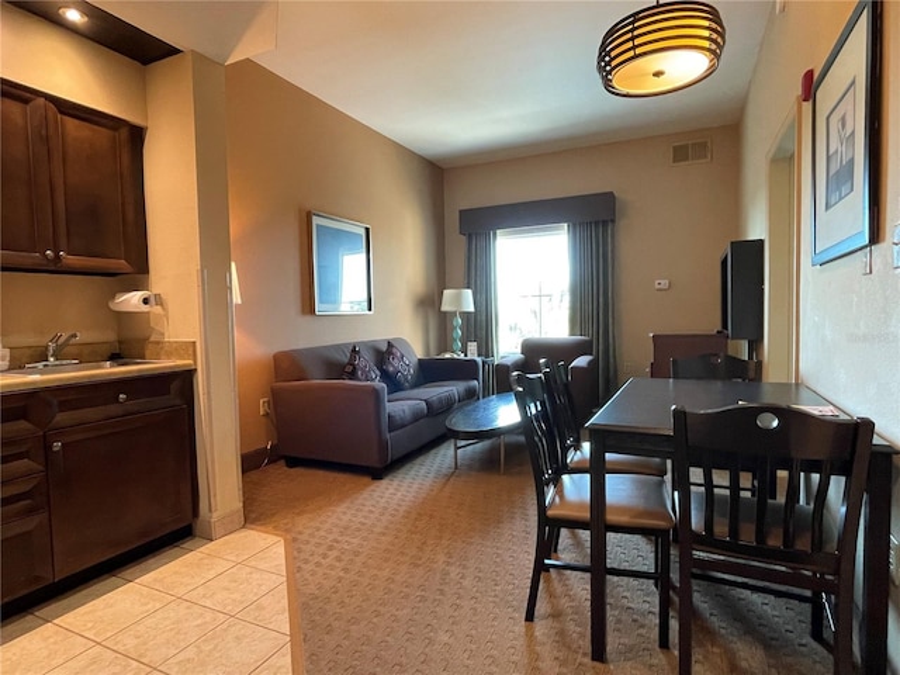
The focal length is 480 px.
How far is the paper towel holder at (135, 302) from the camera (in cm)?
244.7
